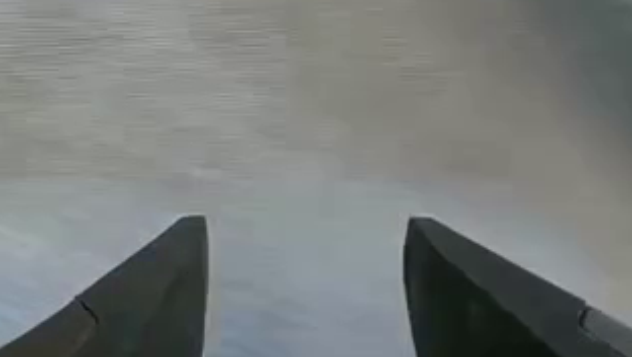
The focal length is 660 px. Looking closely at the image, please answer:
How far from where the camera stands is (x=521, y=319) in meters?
0.07

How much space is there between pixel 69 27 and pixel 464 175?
99 mm

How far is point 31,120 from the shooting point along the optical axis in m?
0.13

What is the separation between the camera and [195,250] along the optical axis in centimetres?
9.0

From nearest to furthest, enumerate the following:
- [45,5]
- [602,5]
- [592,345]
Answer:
[592,345], [45,5], [602,5]

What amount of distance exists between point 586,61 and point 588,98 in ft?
0.03

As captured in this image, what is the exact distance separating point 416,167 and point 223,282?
0.05m

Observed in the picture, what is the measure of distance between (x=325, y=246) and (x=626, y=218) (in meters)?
0.08

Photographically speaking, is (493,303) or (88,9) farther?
(88,9)

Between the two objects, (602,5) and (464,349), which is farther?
(602,5)

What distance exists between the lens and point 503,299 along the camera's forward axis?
0.08 m

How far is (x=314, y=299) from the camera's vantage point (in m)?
0.15

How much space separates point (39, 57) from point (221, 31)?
4.1 cm

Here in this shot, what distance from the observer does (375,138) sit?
15.9 centimetres

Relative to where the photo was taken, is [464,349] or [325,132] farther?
[325,132]

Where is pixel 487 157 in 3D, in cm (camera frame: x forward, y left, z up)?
(16.9, -4.1, 0.6)

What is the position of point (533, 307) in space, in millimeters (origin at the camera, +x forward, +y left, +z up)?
(76, -23, -14)

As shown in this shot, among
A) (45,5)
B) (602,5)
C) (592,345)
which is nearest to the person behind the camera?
(592,345)

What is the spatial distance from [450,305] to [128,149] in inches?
3.11

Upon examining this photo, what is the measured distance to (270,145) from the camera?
0.489 ft

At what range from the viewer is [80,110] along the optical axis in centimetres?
13.4

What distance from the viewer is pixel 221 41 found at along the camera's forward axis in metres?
0.15

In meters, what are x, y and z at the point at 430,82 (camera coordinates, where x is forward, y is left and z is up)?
(0.166, -0.028, 0.024)
